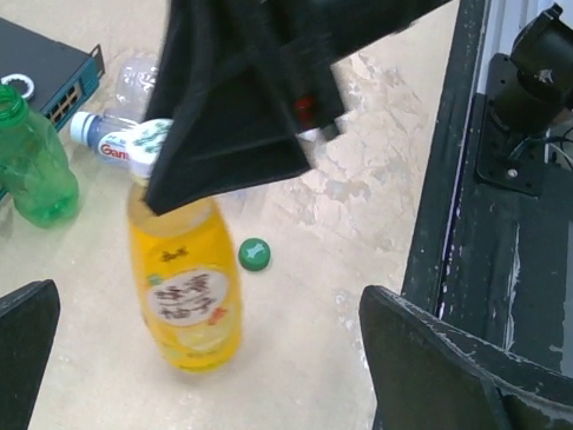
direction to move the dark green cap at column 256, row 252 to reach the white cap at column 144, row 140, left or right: left
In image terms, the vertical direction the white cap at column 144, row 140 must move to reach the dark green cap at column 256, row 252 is down.
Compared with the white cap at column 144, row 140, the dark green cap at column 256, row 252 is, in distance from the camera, farther.
